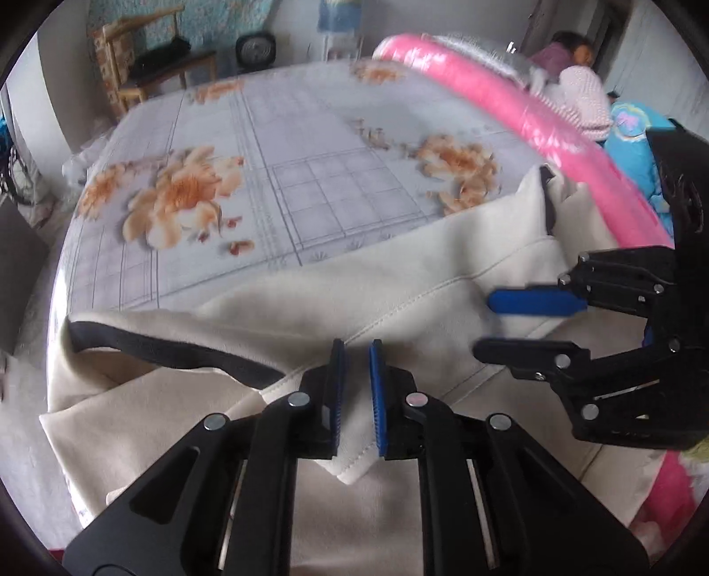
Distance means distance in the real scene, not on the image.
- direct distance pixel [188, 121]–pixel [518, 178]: 40.8 centimeters
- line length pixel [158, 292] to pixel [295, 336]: 10.7 centimeters
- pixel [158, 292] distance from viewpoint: 14.4 centimeters
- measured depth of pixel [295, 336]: 11.9 centimeters
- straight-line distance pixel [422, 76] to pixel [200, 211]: 44.3 centimeters
